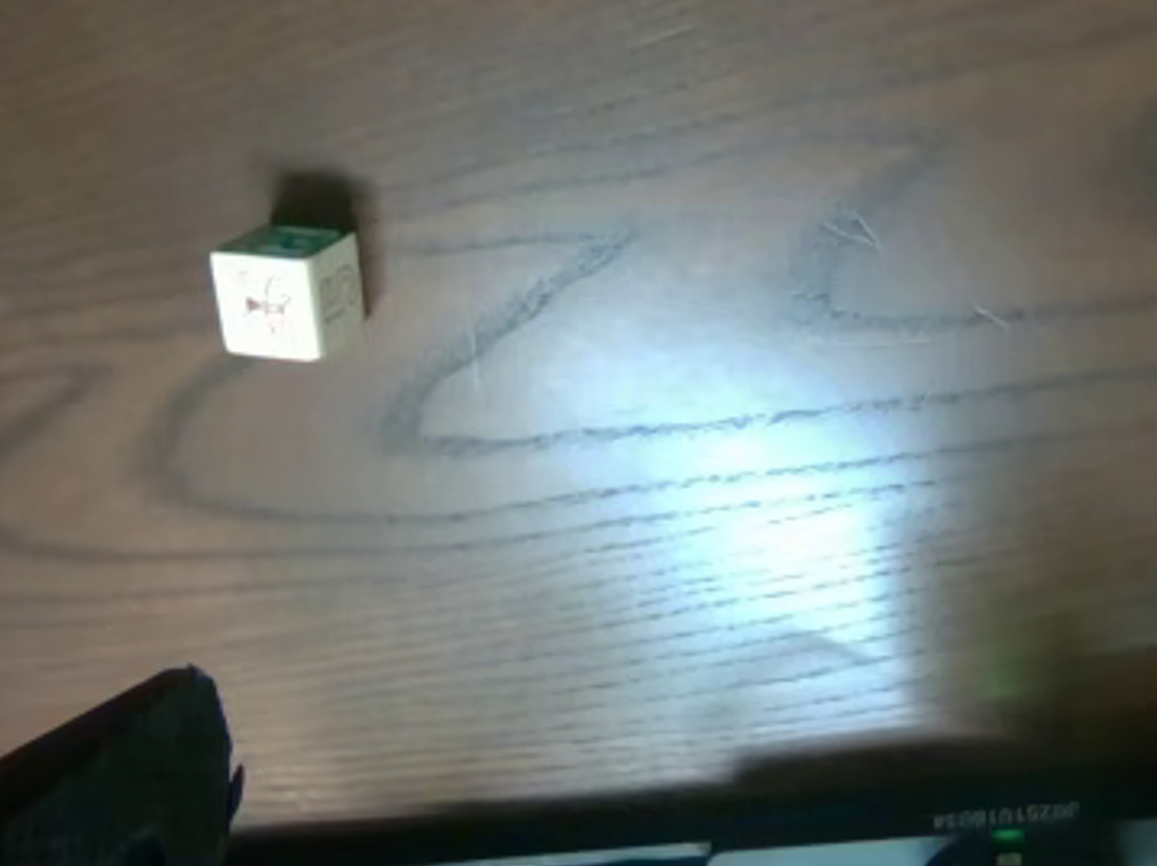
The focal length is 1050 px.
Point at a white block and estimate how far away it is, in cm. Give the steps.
Location: (286, 269)
Opposite edges: (287, 227), (287, 357)
Size in pixels = 357 − 227 = 130 px
Real size ≈ 3.7 cm
Depth = focal length × real size / size in pixels = 1050 × 3.7 / 130 = 29.9 cm
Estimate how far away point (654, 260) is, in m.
0.298
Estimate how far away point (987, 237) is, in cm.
27.8
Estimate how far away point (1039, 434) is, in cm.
29.7
